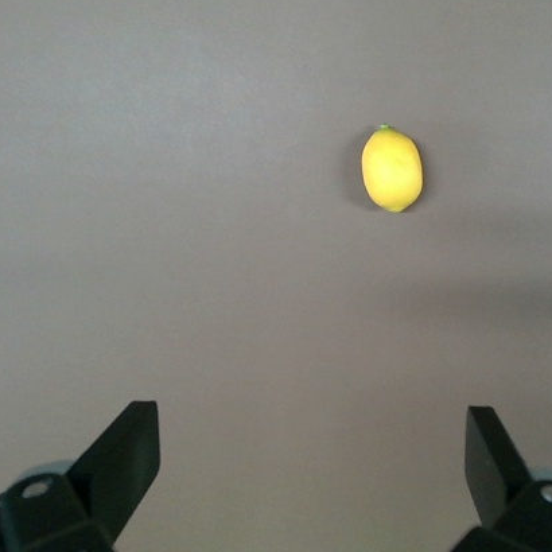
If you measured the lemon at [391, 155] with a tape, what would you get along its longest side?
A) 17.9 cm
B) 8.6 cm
B
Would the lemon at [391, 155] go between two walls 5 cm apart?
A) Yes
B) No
B
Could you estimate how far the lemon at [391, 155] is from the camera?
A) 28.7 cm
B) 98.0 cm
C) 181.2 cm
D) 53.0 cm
D
